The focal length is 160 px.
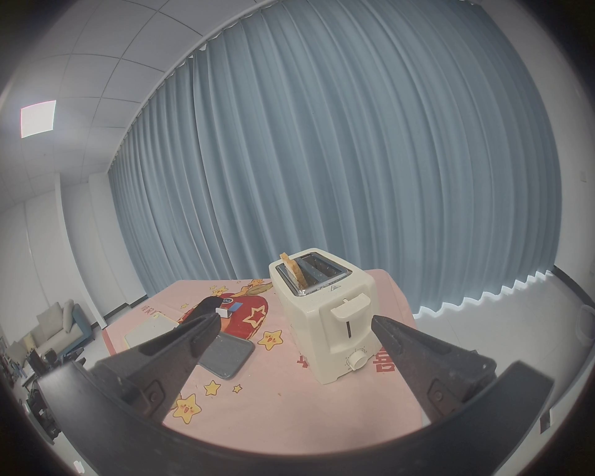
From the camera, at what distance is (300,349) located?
25.8 centimetres

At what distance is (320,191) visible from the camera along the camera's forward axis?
96.6 cm

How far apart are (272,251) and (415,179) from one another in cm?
107.2

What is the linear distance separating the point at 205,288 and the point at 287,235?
2.059 ft

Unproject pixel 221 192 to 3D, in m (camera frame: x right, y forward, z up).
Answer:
(-0.601, 1.176, 0.356)

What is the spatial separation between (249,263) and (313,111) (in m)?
1.220

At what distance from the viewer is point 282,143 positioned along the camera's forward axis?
3.079 feet

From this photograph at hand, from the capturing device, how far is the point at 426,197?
797 millimetres

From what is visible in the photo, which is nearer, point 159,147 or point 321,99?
point 321,99

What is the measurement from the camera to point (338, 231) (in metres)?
1.025

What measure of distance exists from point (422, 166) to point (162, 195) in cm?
234.5

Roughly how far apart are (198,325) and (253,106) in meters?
1.287

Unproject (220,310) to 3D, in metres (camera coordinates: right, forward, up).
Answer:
(-0.245, 0.455, -0.230)

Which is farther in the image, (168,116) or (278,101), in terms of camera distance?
(168,116)

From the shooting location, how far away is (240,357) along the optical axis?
290 mm

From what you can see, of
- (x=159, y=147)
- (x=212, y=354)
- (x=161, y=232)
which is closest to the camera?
(x=212, y=354)

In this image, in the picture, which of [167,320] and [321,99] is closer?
[167,320]

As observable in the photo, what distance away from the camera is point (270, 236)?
1.162 meters

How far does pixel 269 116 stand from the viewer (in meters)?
0.897

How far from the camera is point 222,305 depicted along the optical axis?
529 millimetres

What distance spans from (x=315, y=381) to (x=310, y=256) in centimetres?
25.6

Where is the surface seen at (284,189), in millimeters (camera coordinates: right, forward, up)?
(-87, 1017, 314)

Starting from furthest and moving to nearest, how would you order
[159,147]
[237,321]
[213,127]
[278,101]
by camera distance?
[159,147]
[213,127]
[278,101]
[237,321]
